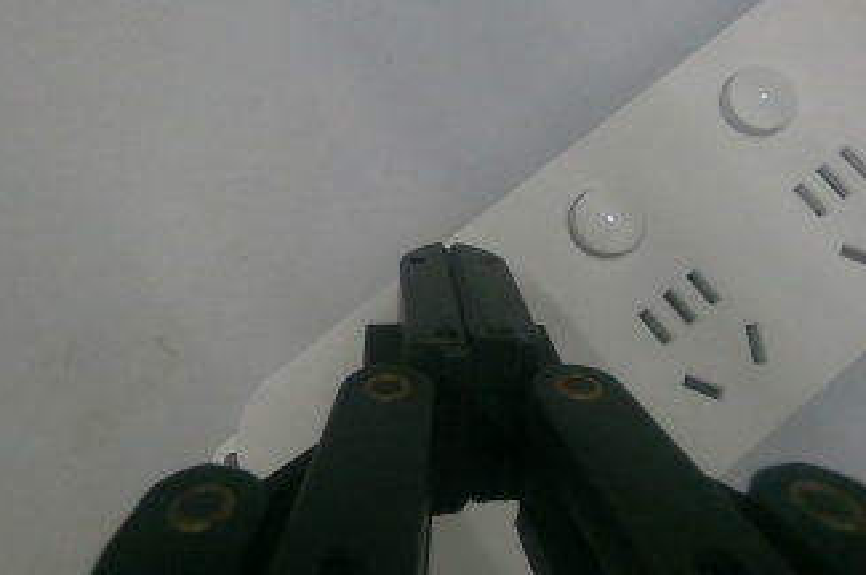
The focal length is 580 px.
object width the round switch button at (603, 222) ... 1.4cm.
